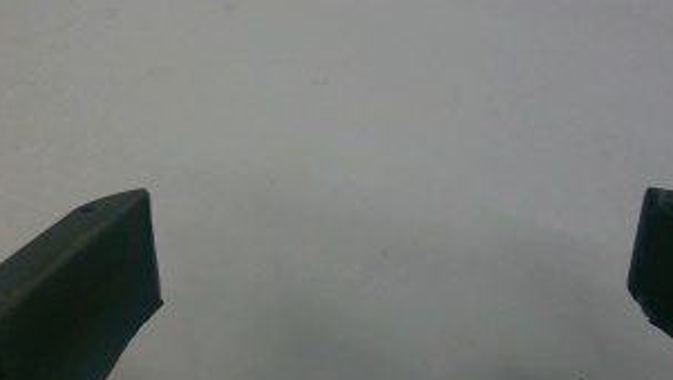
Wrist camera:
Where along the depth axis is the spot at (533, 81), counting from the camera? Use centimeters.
17.1
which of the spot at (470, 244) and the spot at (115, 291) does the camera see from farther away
spot at (470, 244)
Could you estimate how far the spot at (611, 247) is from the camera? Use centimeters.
13.2
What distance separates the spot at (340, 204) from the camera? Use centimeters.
14.3
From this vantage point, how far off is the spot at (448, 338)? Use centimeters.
11.9
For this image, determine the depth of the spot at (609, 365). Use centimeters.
11.4
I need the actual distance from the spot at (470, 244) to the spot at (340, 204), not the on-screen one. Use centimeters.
3.8
